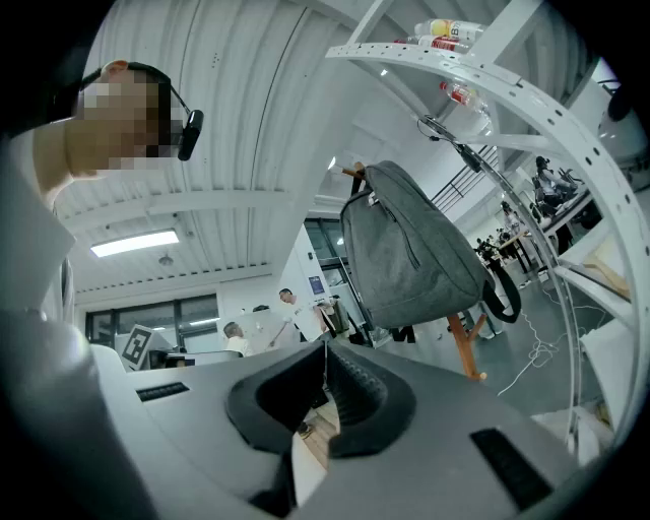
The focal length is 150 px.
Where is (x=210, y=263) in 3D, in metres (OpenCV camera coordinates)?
(-2.170, 0.032, 2.539)

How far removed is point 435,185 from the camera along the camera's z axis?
4.576 meters

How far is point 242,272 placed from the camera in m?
3.082

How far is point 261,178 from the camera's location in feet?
5.350

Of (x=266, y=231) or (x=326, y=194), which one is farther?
(x=326, y=194)

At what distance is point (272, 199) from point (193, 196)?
0.951 metres

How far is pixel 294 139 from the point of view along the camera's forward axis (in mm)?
1365

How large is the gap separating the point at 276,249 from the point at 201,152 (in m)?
1.966

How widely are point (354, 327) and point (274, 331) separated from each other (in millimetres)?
1705

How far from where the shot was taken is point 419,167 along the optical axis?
4679mm

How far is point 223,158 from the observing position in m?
1.238

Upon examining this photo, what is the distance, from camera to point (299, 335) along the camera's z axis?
2.953 m

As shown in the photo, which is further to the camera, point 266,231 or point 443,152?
point 443,152

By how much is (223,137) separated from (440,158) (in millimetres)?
6376

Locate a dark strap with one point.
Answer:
(508, 300)

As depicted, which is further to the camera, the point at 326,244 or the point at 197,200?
the point at 326,244

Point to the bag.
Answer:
(411,254)

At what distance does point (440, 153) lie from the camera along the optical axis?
3.962 metres

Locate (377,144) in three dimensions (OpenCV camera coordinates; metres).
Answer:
(1.695, -3.774, 4.095)
